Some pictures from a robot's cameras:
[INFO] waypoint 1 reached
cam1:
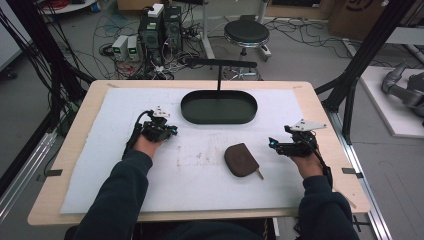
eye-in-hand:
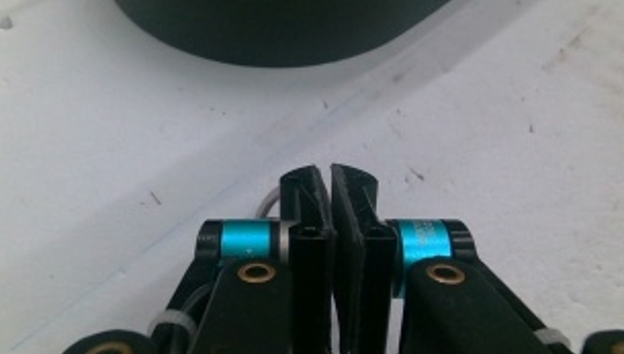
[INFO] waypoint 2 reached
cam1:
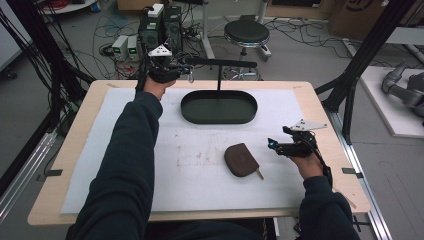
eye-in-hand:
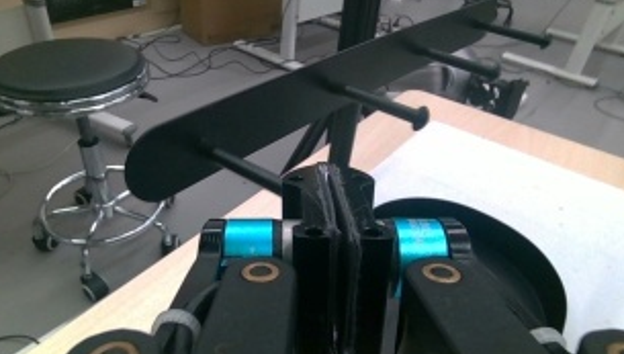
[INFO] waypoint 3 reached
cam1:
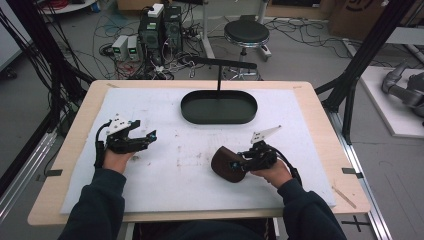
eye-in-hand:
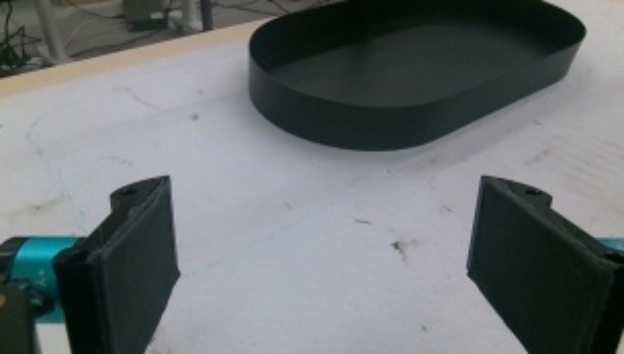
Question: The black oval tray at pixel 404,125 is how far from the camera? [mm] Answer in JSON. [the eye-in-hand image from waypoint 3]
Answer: {"estimate_mm": 261}

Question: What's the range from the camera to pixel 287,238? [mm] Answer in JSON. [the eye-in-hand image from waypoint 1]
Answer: {"estimate_mm": 84}

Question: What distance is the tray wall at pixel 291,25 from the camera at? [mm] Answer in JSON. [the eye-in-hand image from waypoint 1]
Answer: {"estimate_mm": 147}

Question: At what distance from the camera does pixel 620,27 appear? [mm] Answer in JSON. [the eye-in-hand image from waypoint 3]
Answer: {"estimate_mm": 471}

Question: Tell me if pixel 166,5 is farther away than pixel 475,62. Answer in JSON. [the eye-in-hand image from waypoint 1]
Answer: {"estimate": false}

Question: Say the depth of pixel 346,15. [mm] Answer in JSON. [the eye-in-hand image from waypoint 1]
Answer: {"estimate_mm": 150}

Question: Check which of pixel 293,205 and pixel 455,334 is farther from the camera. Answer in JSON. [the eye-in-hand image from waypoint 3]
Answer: {"estimate": "pixel 293,205"}

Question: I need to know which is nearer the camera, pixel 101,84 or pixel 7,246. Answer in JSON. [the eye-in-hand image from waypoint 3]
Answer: {"estimate": "pixel 7,246"}

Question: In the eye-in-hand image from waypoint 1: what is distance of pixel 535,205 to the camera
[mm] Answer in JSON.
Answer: {"estimate_mm": 142}

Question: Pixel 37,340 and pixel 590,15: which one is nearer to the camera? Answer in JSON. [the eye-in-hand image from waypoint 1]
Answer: {"estimate": "pixel 37,340"}

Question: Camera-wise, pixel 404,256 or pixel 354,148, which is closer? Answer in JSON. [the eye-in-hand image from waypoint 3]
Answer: {"estimate": "pixel 404,256"}

